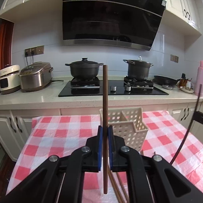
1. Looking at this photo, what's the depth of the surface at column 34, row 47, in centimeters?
~86.3 cm
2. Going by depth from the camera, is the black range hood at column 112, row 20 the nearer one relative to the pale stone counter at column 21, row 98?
no
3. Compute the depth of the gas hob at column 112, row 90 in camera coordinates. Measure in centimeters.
~67.6 cm
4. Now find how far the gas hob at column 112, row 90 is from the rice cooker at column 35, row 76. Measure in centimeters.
~58.1 cm
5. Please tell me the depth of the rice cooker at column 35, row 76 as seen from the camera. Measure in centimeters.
~65.9 cm
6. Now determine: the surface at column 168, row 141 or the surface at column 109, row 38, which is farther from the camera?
the surface at column 109, row 38
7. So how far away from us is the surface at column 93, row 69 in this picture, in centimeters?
~73.9 cm
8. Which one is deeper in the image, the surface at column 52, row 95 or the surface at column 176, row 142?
the surface at column 52, row 95
